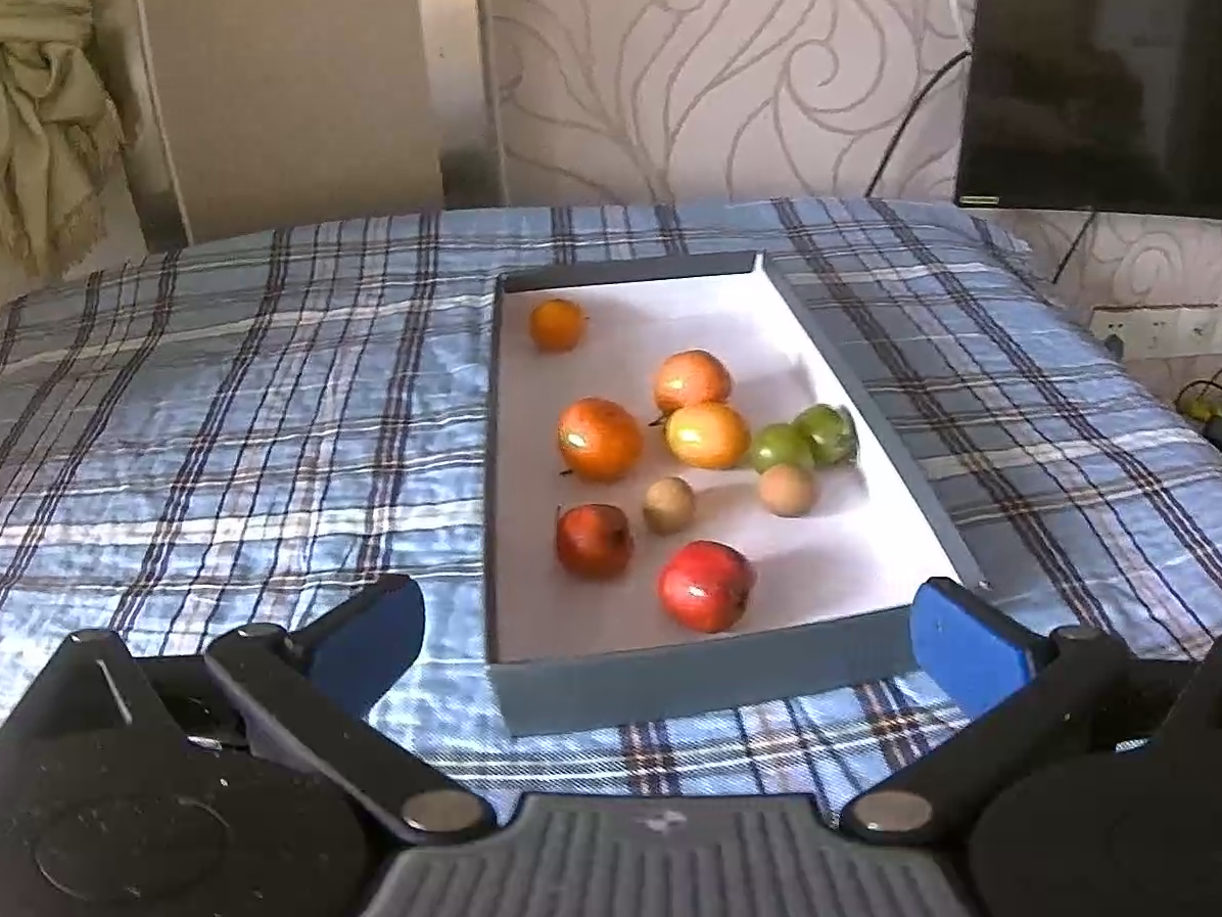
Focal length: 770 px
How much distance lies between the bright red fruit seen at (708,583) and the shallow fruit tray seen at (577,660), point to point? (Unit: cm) Estimated: 6.2 cm.
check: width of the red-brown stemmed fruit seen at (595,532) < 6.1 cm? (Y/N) Y
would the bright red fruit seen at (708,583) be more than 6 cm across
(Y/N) N
